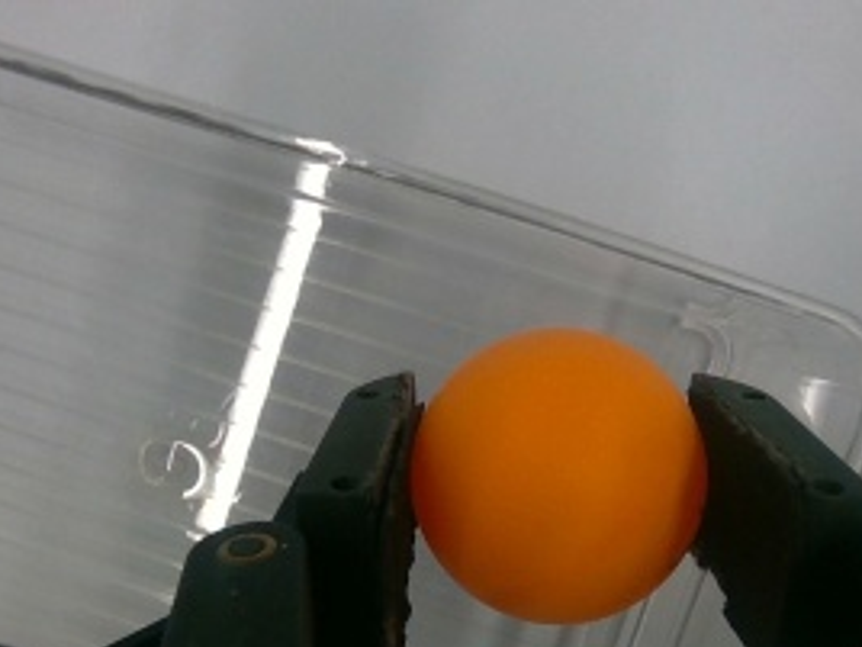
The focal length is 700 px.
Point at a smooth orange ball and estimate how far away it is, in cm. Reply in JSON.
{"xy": [561, 452], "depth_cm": 8.0}
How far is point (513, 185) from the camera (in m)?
0.167
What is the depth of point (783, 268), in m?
0.164
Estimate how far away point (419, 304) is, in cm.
17.1
